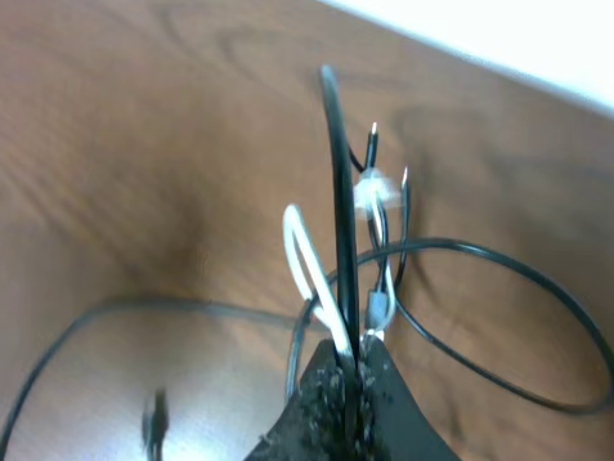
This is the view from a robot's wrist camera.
Is the distance from the camera to the spot at pixel x=142, y=61 smaller than the distance from the camera to the spot at pixel x=102, y=260? Yes or no?

No.

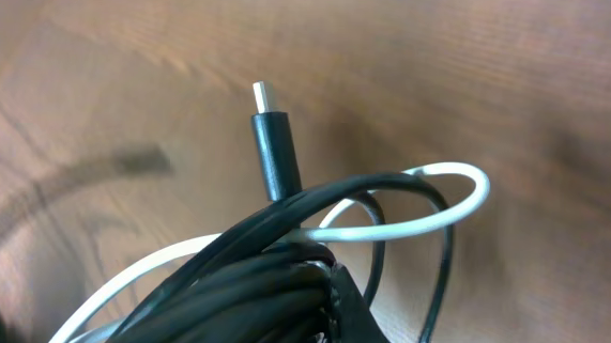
Is the distance from the camera to the spot at pixel x=360, y=325 smaller than the distance from the camera to the spot at pixel x=94, y=141? Yes or no?

Yes.

